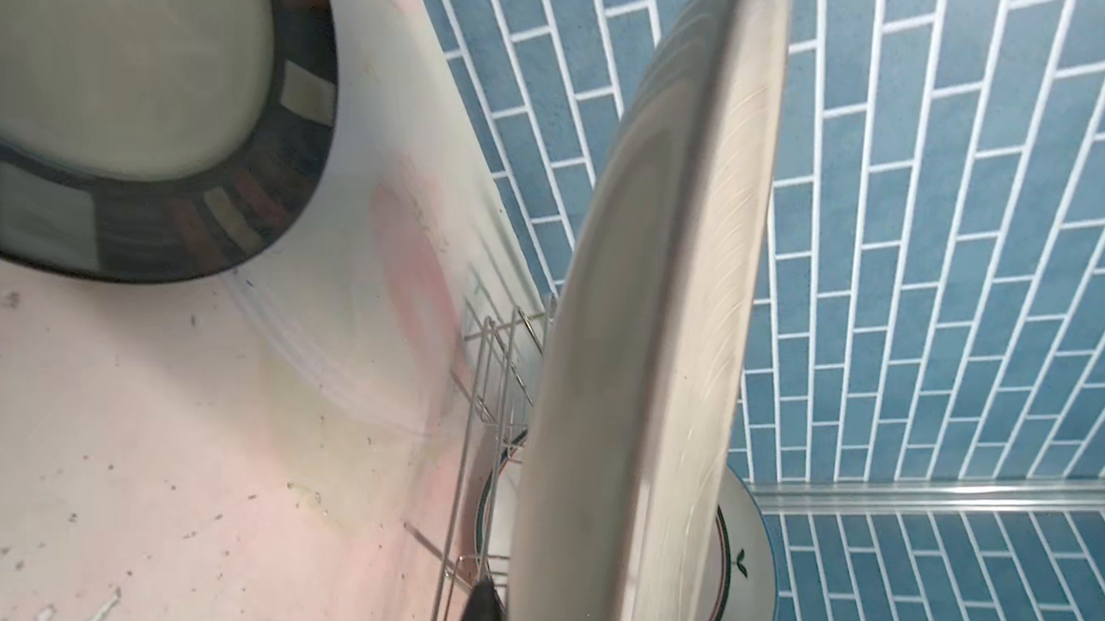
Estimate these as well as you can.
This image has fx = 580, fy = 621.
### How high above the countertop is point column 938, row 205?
Its height is 39.9 centimeters.

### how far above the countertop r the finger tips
The drop is 15.9 centimeters.

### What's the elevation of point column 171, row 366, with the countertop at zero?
Its height is 0.0 centimeters.

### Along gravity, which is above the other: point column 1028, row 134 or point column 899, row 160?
Point column 1028, row 134 is higher.

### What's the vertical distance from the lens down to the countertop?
It's 19.5 centimeters up.

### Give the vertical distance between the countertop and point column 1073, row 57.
It's 46.9 centimeters up.

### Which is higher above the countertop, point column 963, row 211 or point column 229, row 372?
Point column 963, row 211 is higher.

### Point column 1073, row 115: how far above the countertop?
It's 48.2 centimeters up.

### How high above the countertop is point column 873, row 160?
It's 34.0 centimeters up.

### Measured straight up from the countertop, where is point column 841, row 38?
It's 30.8 centimeters up.

